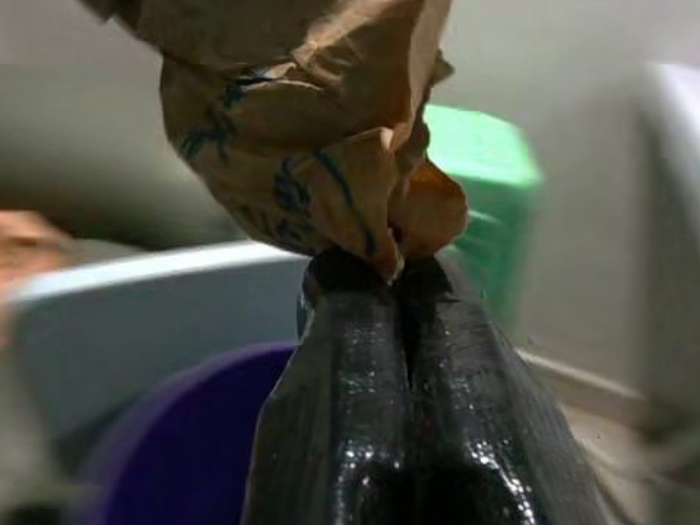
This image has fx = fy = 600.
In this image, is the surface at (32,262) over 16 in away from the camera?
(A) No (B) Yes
B
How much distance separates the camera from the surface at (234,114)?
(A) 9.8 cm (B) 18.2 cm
A
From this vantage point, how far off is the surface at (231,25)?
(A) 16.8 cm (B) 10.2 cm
B
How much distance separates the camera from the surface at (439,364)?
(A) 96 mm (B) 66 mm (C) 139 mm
B
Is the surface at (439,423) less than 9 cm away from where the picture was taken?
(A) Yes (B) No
A
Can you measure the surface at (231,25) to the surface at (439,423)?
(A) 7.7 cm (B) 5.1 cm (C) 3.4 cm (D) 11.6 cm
A
